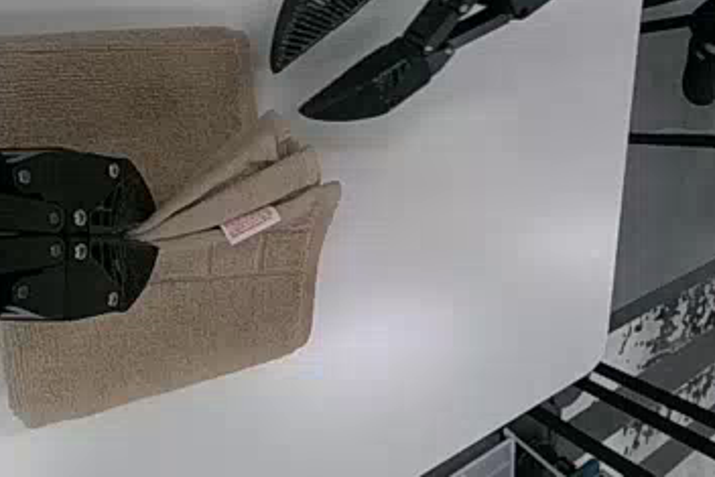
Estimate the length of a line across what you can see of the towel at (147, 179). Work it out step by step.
Actual size ≈ 21.9 cm
Opposite edges: (114, 34), (194, 382)
Size in pixels = √((194 − 114)² + (382 − 34)²) = 357 px
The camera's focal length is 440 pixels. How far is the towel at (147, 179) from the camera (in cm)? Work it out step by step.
Distance from the camera = focal length × actual size / size in pixels = 440 × 21.9 / 357 = 27.0 cm
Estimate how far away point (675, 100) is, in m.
2.085
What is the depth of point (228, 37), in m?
0.272
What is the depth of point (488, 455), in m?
1.836
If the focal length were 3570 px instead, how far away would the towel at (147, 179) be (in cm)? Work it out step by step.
Distance from the camera = focal length × actual size / size in pixels = 3570 × 21.9 / 357 = 219.0 cm
